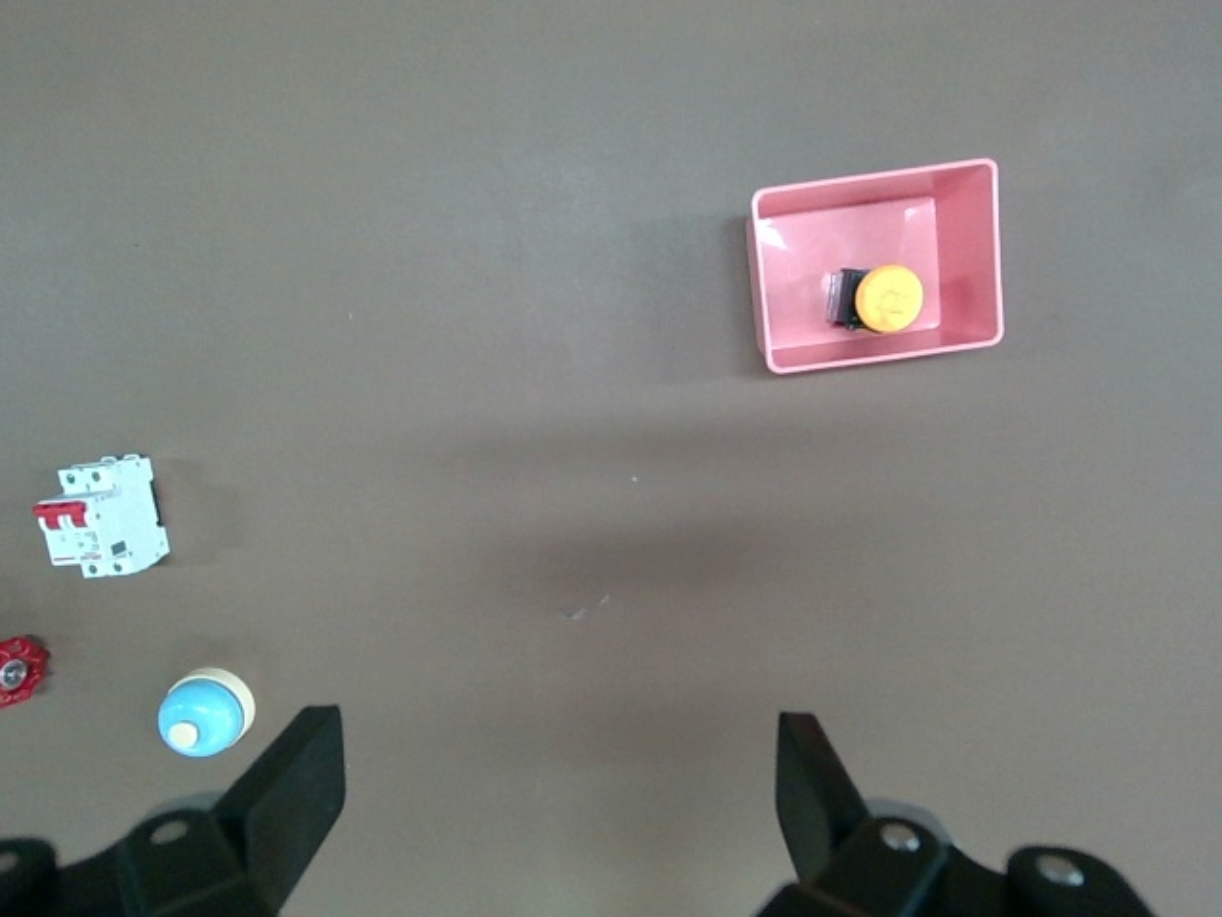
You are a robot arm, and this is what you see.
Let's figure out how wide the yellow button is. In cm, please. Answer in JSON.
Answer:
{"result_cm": 3.8}
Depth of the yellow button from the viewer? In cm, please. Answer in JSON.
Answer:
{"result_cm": 43.0}
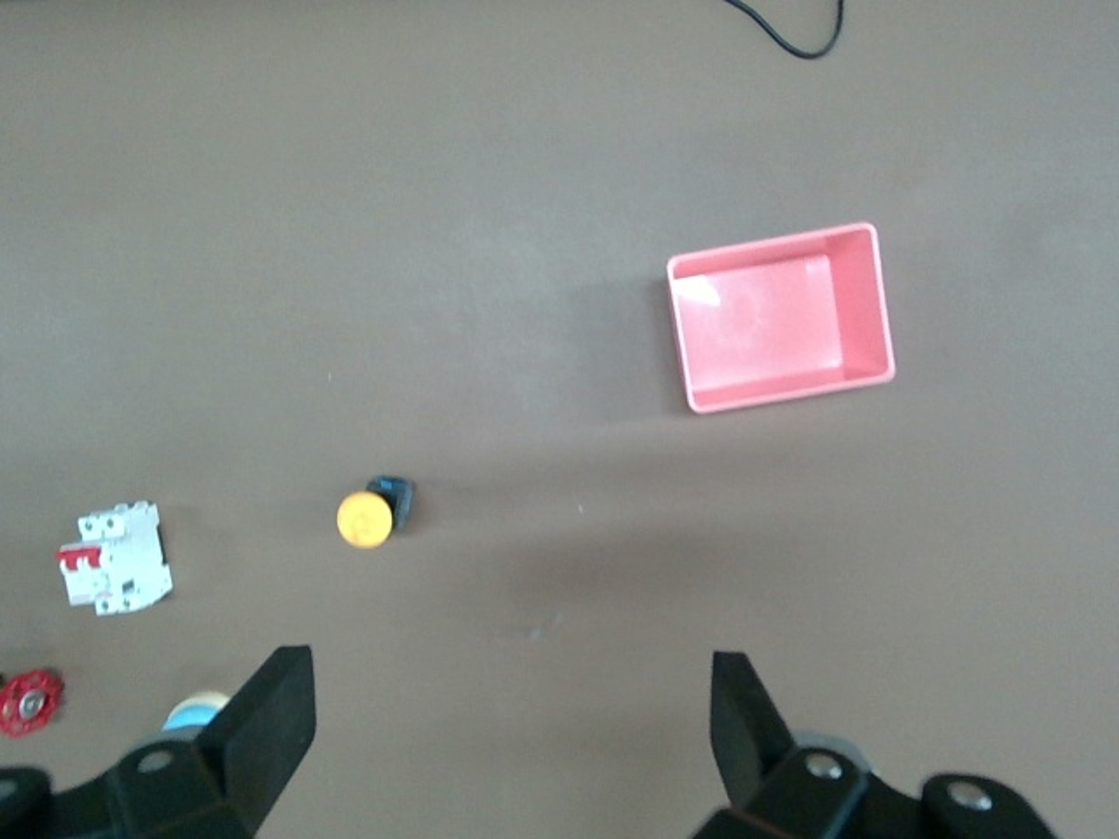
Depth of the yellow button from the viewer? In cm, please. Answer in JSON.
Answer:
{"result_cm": 46.0}
